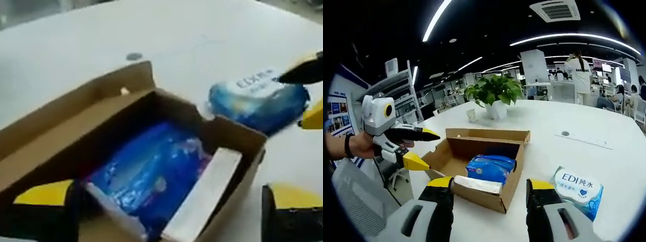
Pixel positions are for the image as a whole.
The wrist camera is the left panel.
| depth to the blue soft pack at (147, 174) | 9.6 inches |
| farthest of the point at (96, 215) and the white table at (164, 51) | the white table at (164, 51) |
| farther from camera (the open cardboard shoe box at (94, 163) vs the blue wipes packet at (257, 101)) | the blue wipes packet |
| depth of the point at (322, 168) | 11.7 inches |
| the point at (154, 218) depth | 9.1 inches |
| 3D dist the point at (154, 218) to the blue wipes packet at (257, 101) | 8.2 inches |
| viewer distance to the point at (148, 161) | 10.0 inches |
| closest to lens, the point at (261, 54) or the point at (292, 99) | the point at (292, 99) |
